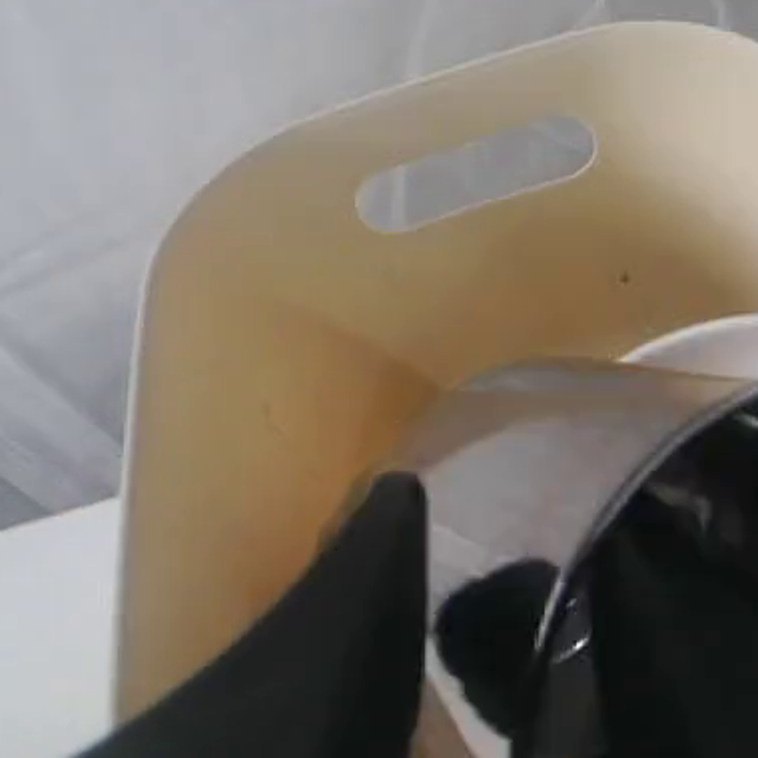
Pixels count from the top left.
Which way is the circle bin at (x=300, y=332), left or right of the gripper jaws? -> left
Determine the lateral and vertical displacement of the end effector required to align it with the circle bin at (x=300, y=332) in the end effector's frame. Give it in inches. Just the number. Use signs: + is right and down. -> -2.5, 2.1
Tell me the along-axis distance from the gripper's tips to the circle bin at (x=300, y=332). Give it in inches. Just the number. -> 7.3
